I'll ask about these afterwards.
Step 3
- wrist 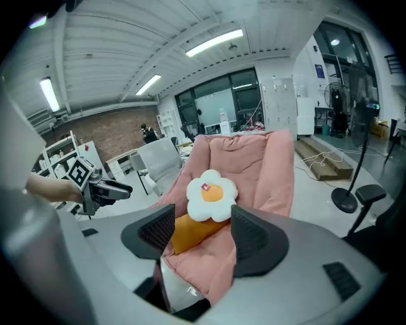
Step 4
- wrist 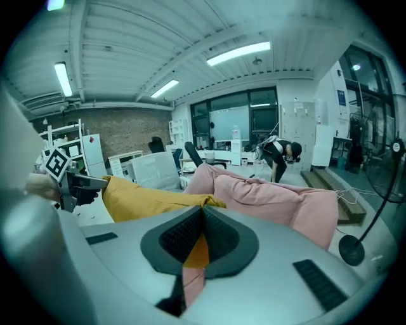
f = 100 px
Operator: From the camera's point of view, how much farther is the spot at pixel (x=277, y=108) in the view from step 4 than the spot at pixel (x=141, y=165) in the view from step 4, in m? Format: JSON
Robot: {"result_m": 1.47}
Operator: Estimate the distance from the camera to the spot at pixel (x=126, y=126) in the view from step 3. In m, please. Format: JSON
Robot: {"result_m": 3.19}
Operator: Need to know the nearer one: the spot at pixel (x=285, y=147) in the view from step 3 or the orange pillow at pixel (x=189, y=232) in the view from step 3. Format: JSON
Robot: {"result": "spot at pixel (x=285, y=147) in the view from step 3"}
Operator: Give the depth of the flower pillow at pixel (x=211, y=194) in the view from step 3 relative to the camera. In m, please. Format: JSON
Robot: {"result_m": 0.48}
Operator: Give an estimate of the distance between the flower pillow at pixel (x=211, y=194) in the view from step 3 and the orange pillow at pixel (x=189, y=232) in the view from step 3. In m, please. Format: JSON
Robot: {"result_m": 0.22}
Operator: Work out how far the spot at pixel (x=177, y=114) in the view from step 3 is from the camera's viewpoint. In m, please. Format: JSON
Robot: {"result_m": 4.14}
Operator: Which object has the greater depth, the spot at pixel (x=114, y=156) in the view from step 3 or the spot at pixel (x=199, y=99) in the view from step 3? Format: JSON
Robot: {"result": "spot at pixel (x=199, y=99) in the view from step 3"}
